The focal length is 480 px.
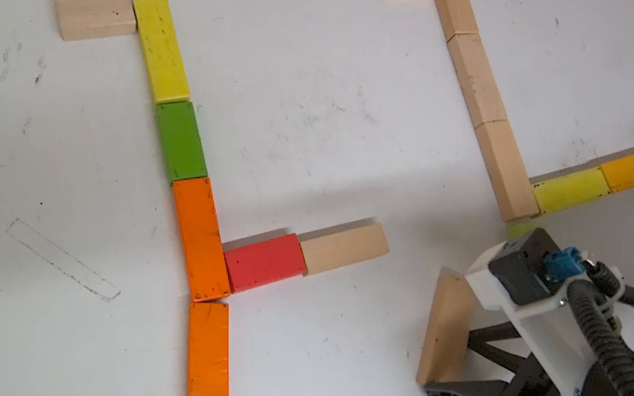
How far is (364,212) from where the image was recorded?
0.415m

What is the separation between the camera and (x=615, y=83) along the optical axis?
574 millimetres

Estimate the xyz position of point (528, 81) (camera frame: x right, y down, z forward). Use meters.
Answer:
(0.211, -0.109, 0.530)

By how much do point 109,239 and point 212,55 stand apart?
0.571 feet

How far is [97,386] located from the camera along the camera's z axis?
300 millimetres

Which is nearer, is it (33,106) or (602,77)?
(33,106)

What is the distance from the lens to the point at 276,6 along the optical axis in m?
0.450

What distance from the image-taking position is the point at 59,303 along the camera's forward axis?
0.307 m

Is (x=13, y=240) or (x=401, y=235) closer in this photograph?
(x=13, y=240)

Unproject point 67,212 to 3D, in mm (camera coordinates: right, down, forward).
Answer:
(-184, 10, 328)

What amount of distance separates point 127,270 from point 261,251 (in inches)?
3.95

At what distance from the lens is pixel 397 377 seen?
379 millimetres

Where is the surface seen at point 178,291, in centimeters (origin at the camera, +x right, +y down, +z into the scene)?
(-10.5, 6.6, 33.9)

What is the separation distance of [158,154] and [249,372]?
173 millimetres

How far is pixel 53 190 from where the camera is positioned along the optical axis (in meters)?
0.330

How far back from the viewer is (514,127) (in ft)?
1.653

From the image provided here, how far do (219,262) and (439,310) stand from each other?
0.184 m

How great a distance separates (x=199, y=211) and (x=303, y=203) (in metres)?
0.090

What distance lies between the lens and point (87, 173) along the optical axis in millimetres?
342

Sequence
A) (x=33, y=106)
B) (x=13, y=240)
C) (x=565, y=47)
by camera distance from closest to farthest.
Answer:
(x=13, y=240) → (x=33, y=106) → (x=565, y=47)

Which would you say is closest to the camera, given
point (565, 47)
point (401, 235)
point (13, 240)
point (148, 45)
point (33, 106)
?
point (13, 240)

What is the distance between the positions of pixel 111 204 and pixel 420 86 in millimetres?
304

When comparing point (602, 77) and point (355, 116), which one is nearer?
point (355, 116)
